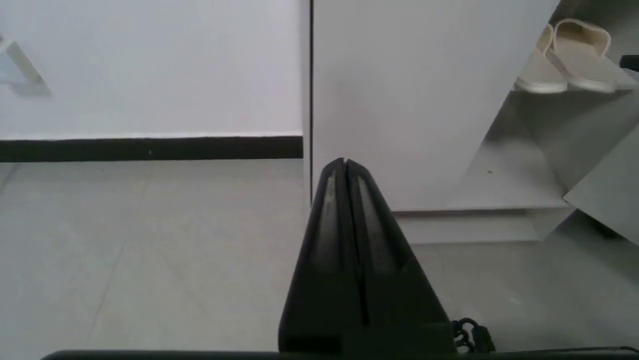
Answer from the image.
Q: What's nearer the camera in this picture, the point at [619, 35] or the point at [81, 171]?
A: the point at [619, 35]
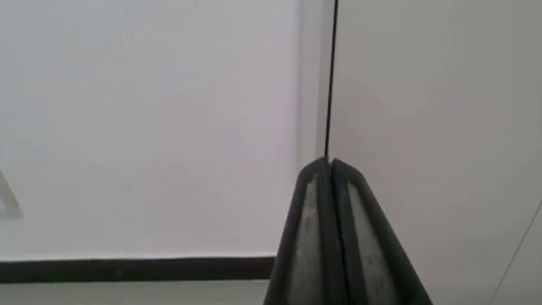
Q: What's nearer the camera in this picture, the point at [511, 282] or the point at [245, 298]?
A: the point at [511, 282]
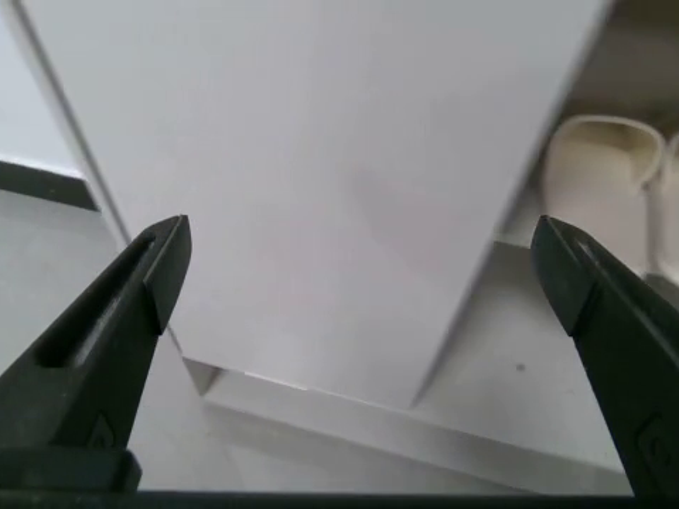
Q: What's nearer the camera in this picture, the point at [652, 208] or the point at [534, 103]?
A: the point at [534, 103]
